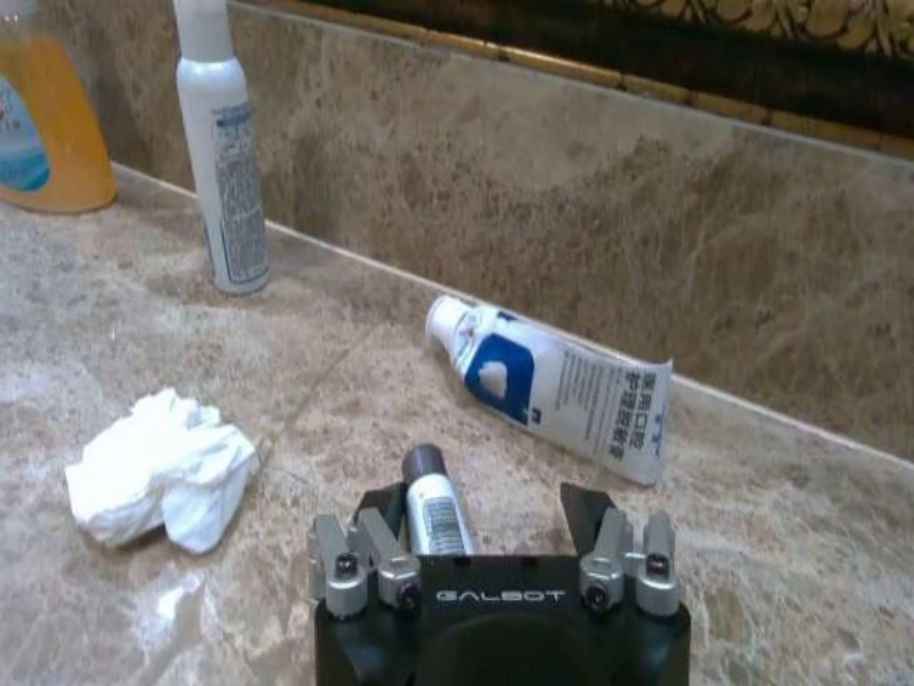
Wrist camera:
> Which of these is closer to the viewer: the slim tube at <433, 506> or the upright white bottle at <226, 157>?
I'd say the slim tube.
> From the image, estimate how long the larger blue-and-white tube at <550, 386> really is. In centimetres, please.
My estimate is 12 centimetres.
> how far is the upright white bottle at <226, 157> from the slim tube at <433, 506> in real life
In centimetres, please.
I get 21 centimetres.
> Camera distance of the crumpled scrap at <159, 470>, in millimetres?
Roughly 196 millimetres.
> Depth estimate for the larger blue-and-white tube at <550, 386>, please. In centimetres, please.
The camera is 24 centimetres from the larger blue-and-white tube at <550, 386>.
